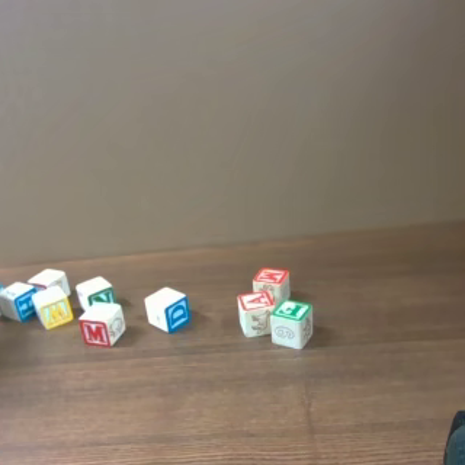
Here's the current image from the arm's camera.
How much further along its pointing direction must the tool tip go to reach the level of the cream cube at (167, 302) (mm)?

around 326 millimeters

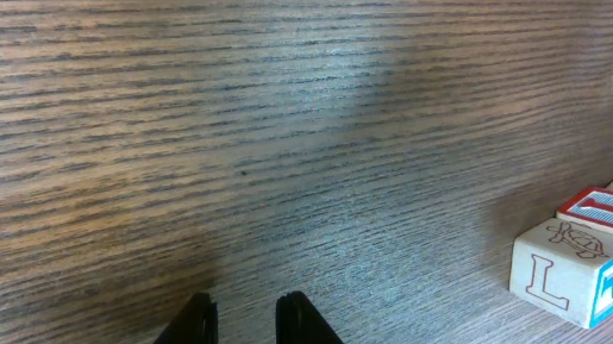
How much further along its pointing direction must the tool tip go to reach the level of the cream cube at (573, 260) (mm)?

around 49 millimeters

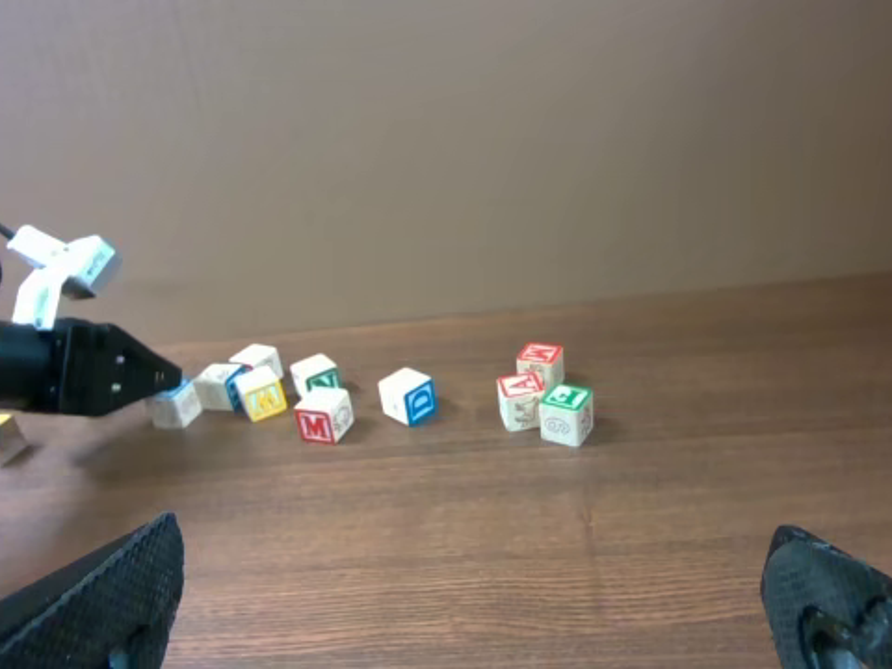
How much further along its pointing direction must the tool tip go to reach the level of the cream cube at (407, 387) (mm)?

around 327 millimeters

